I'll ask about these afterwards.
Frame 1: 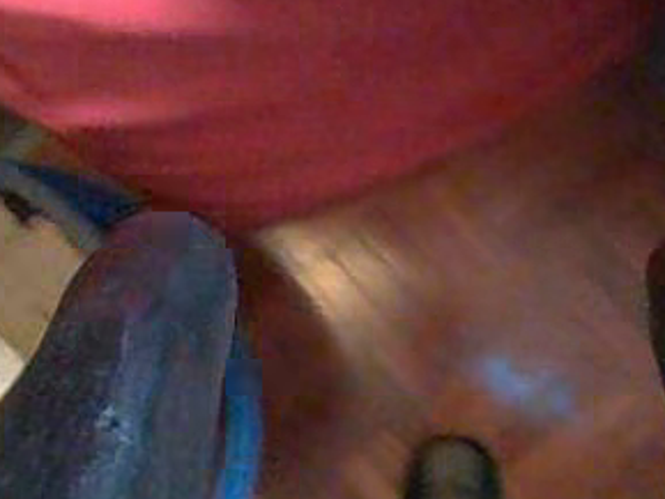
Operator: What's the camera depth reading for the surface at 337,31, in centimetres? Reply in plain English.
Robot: Relative to the camera, the surface at 337,31 sits at a depth of 38.9 cm.
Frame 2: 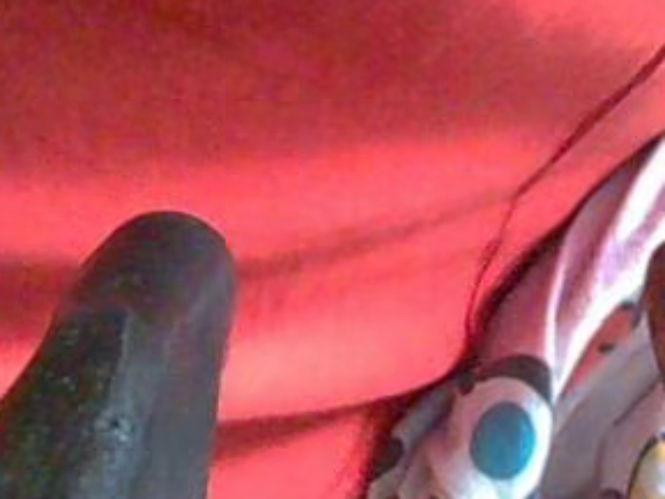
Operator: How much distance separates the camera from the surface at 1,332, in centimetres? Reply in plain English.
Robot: Relative to the camera, the surface at 1,332 sits at a depth of 14.6 cm.
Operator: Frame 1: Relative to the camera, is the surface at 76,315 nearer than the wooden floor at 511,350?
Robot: yes
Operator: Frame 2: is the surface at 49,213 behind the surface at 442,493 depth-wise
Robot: no
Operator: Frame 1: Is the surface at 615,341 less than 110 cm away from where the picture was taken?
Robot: yes
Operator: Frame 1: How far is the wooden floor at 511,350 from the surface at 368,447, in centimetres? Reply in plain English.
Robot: The wooden floor at 511,350 and the surface at 368,447 sit about 12.4 cm from each other.
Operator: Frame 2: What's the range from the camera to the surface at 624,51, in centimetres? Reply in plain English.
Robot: The distance between the lens and the surface at 624,51 is 18.5 cm.
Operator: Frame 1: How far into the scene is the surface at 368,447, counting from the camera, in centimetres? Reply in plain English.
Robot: The surface at 368,447 sits 66.9 cm from the camera.
